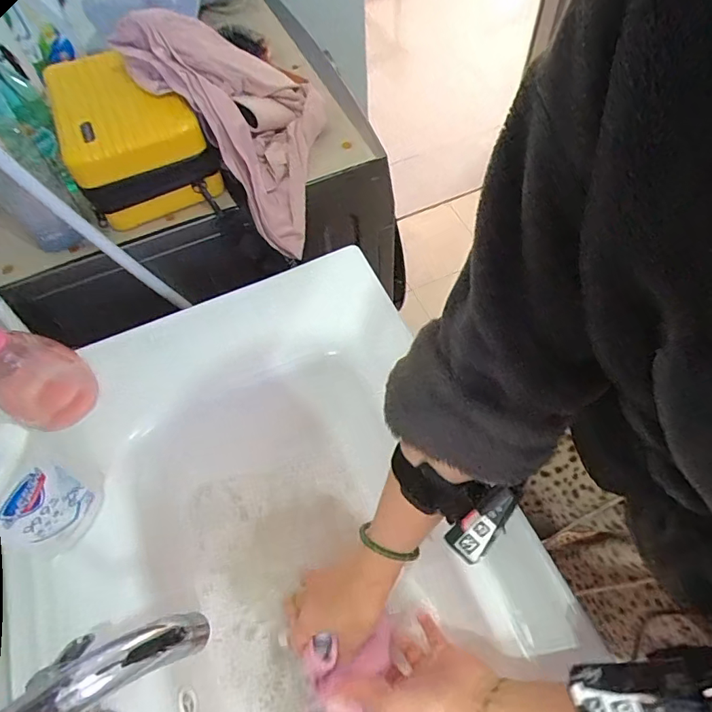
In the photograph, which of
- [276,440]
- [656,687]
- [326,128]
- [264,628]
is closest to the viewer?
[656,687]

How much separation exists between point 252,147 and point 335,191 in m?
0.122

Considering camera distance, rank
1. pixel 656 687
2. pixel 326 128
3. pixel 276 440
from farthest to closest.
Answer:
pixel 326 128, pixel 276 440, pixel 656 687

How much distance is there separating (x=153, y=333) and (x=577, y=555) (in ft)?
1.906

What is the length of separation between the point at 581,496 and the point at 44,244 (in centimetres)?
69.7

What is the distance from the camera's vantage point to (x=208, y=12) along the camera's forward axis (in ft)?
2.791

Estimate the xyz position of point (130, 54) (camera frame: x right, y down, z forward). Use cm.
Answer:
(-25.8, -34.4, 55.3)

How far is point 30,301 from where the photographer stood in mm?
607

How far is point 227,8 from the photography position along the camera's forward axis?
2.776 feet

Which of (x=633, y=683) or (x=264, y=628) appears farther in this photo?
(x=264, y=628)

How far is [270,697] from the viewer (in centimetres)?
48.3

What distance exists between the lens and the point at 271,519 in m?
0.574

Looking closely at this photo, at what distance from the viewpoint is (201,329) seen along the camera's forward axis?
581 millimetres

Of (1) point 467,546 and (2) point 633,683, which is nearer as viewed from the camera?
(2) point 633,683

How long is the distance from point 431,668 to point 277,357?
1.144 ft

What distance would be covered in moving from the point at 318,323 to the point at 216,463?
0.208 meters

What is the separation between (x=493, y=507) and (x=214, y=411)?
0.340 meters

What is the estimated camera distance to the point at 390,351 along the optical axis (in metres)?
0.569

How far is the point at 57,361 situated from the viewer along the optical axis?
51.2 cm

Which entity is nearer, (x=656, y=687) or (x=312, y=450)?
(x=656, y=687)

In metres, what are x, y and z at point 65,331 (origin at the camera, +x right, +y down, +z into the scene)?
(-0.395, -0.034, 0.658)

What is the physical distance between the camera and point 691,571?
1.155 ft

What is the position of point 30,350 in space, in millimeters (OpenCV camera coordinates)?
(-332, -5, 494)
